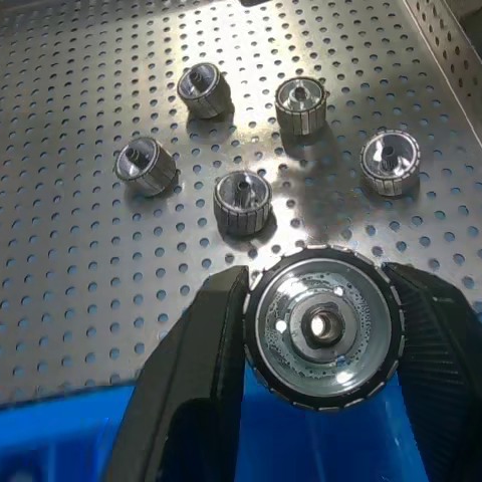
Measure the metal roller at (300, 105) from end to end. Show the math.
True size ≈ 4.0 cm
Endpoints: (300, 77), (300, 135)
Size in pixels = 135 - 77 = 58 px
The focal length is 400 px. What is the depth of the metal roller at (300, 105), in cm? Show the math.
Distance = focal length · true size / size in pixels = 400 · 4.0 / 58 = 27.6 cm
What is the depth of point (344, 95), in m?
0.301
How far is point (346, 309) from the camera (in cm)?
8.9
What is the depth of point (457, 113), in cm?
28.0
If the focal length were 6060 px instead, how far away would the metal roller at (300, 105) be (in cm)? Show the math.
Distance = focal length · true size / size in pixels = 6060 · 4.0 / 58 = 417.9 cm
